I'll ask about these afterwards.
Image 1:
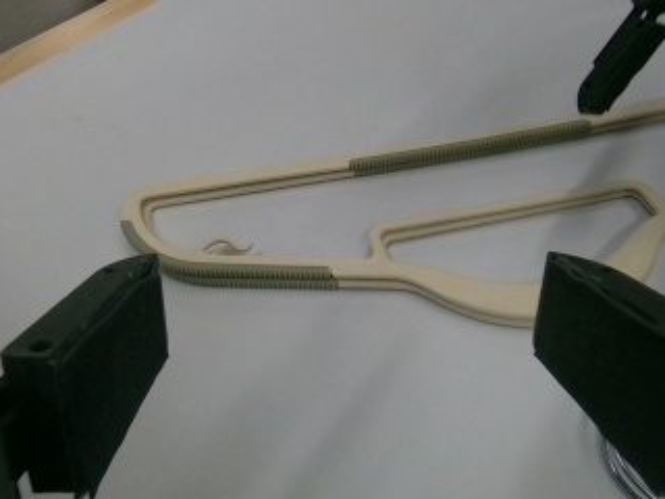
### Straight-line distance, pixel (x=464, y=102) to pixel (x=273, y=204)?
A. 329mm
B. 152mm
B

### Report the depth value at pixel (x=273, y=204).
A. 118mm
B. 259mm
B

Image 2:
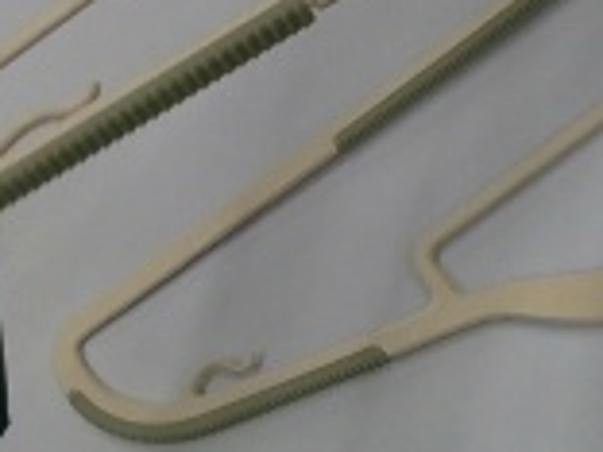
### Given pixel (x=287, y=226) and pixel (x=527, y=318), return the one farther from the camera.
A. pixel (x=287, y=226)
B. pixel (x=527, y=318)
A

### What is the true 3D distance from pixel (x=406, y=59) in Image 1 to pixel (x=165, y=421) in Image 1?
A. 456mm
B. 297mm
B

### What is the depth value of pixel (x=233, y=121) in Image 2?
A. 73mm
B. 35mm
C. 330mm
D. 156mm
C

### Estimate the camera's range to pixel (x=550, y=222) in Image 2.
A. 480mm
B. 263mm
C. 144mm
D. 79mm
B

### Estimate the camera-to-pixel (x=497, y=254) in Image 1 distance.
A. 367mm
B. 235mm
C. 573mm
B

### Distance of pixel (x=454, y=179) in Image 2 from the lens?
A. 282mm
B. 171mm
A

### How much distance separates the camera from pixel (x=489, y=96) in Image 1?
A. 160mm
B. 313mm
B

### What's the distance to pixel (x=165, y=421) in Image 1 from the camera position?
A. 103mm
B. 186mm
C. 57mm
B

